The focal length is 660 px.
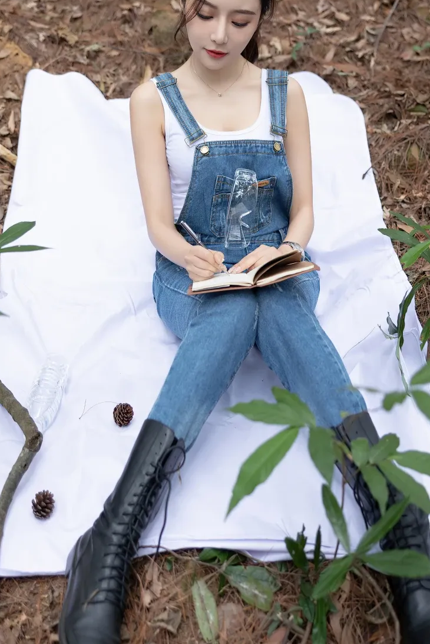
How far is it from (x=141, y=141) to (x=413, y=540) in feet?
5.29

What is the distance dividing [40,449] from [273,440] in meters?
1.13

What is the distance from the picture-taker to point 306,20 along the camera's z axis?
4.16 m

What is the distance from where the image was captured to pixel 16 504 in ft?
7.29

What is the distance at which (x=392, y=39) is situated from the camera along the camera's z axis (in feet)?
13.4

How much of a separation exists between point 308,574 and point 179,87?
1742 millimetres

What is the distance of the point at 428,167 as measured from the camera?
11.2ft

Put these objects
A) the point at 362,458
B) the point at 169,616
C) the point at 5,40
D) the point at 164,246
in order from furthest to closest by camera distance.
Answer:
1. the point at 5,40
2. the point at 164,246
3. the point at 169,616
4. the point at 362,458

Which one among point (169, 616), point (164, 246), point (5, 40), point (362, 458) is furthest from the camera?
point (5, 40)

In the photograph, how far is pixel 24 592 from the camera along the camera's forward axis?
2.08 metres

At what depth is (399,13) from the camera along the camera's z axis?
4.21 metres

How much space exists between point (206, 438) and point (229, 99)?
126 centimetres

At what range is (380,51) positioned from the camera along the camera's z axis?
4.00 m

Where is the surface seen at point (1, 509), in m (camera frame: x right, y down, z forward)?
(-0.67, 0.59, 2.11)

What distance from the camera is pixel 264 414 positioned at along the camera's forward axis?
147 cm

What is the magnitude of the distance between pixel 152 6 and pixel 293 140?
2.18m

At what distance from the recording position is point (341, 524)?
5.37 ft

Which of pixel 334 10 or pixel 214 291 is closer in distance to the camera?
pixel 214 291

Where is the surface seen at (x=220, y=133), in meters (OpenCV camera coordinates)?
(0.02, -0.70, 2.43)

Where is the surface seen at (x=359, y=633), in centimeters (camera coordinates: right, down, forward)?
(42, 90, 198)

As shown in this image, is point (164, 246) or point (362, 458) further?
point (164, 246)

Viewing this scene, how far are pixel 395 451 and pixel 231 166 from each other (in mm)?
1275

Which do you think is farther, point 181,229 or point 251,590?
point 181,229
